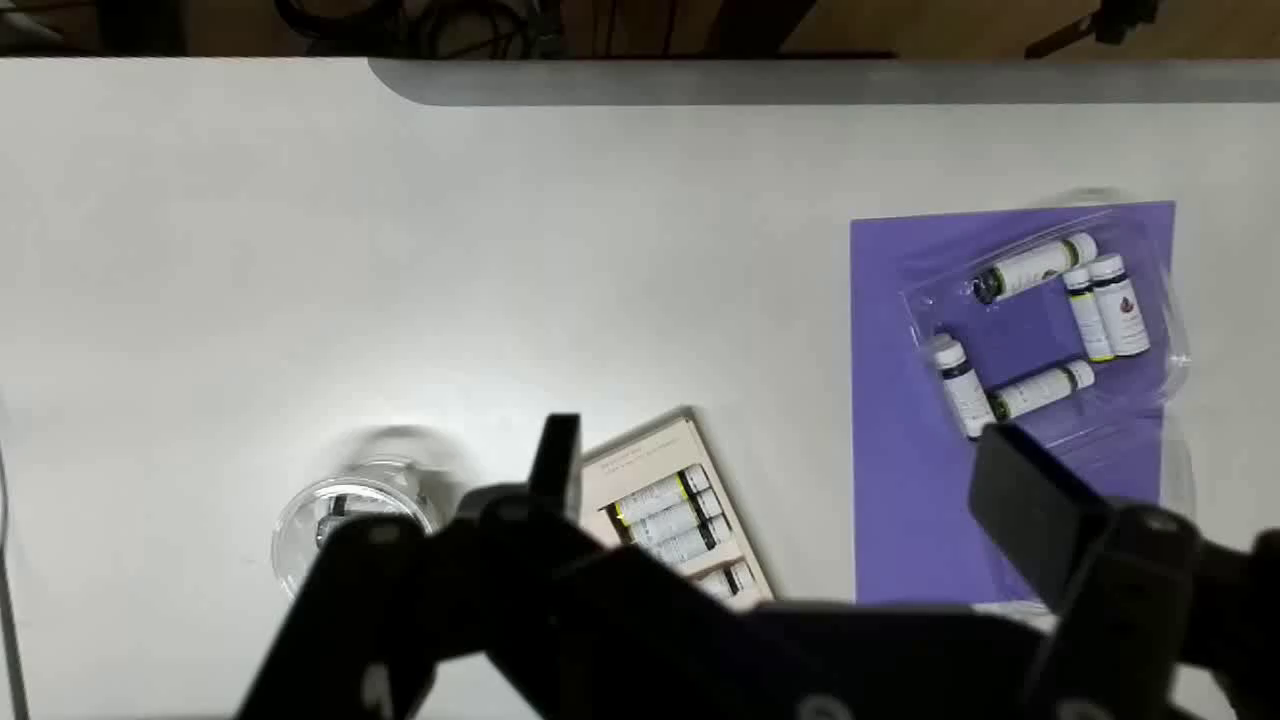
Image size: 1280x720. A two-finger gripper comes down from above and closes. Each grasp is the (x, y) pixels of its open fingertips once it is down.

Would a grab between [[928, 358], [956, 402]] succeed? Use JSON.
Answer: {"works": false, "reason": "too_narrow"}

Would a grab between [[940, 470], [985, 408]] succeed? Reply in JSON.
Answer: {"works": false, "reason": "misses"}

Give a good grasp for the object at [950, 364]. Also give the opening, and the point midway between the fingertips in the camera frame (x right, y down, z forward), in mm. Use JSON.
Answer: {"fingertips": [[910, 394], [987, 360]], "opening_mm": 67, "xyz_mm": [244, 11, 587]}

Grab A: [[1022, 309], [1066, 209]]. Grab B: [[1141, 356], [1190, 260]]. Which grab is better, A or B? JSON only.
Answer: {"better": "A", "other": "misses"}

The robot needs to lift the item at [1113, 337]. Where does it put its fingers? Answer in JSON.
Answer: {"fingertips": [[1013, 306], [1074, 218]]}

